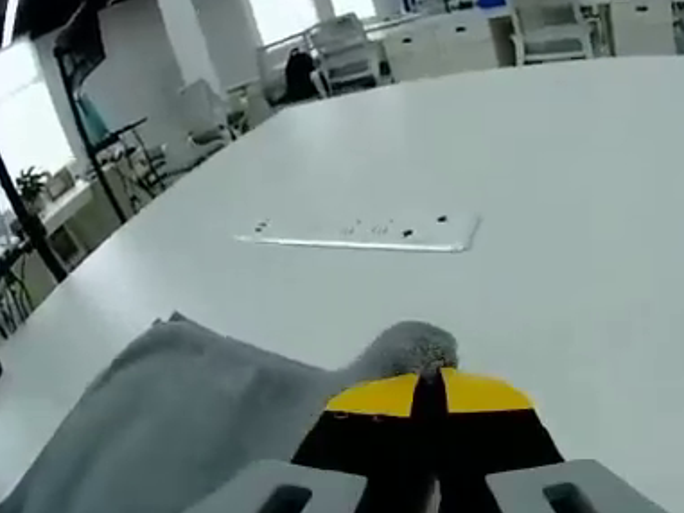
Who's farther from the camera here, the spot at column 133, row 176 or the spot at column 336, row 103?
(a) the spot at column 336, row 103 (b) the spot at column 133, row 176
(b) the spot at column 133, row 176
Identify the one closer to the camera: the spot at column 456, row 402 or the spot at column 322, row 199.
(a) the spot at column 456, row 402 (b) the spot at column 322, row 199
(a) the spot at column 456, row 402
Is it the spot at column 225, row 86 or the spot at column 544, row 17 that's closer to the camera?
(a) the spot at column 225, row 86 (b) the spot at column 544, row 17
(b) the spot at column 544, row 17
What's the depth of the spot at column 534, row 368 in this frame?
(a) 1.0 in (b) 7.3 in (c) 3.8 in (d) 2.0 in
(b) 7.3 in
